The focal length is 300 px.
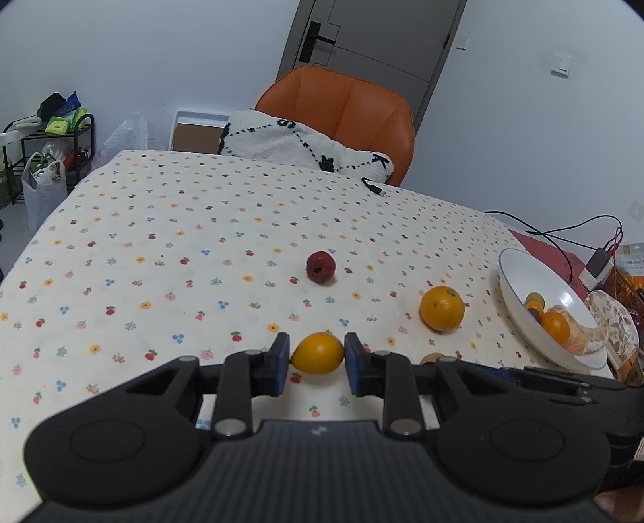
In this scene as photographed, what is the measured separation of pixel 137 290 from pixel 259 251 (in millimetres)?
112

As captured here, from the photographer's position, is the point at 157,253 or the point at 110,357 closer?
the point at 110,357

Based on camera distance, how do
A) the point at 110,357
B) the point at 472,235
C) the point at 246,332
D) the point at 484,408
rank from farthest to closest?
the point at 472,235
the point at 246,332
the point at 110,357
the point at 484,408

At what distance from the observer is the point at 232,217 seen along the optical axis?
0.953ft

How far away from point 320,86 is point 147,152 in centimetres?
64.3

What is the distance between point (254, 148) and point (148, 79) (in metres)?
1.093

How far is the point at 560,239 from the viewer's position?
0.799 m

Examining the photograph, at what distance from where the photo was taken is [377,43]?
1.278 m

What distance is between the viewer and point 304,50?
1.257 meters

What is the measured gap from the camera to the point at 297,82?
78.7 centimetres

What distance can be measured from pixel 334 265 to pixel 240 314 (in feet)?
0.293

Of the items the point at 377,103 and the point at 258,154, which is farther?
the point at 377,103

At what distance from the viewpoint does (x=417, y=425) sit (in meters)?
0.060

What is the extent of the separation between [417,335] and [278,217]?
18.5 centimetres

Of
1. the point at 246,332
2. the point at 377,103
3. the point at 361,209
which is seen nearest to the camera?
the point at 246,332

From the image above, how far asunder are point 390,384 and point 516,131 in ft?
4.449

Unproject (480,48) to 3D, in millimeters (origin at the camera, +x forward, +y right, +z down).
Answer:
(1077, 853, -1157)

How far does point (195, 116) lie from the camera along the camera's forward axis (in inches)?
53.91

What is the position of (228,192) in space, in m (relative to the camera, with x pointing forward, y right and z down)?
(0.329, -0.105, -0.089)

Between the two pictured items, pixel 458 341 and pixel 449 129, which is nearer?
pixel 458 341

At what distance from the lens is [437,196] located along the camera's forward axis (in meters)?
1.490

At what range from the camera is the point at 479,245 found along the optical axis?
0.428 meters

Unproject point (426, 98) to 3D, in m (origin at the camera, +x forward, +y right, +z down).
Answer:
(1.526, 0.657, -1.036)
